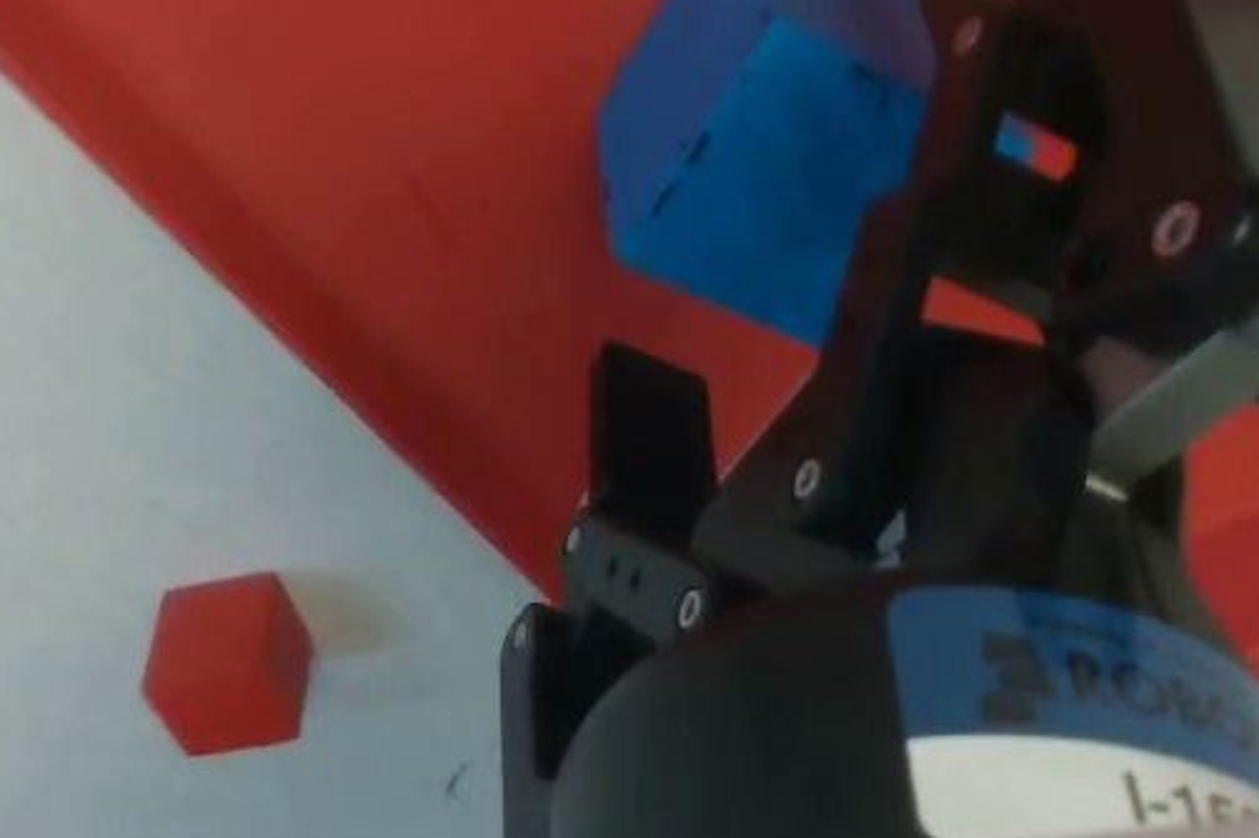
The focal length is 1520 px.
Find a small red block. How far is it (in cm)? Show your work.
Position in the image: (229, 659)
Opposite edges: (212, 581), (242, 749)
Size in pixels = √((242 - 212)² + (749 - 581)²) = 171 px
Real size ≈ 4.0 cm
Depth = focal length × real size / size in pixels = 1520 × 4.0 / 171 = 35.6 cm
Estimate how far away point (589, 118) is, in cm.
28.4
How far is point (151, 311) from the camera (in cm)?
31.3
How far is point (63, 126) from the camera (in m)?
0.267
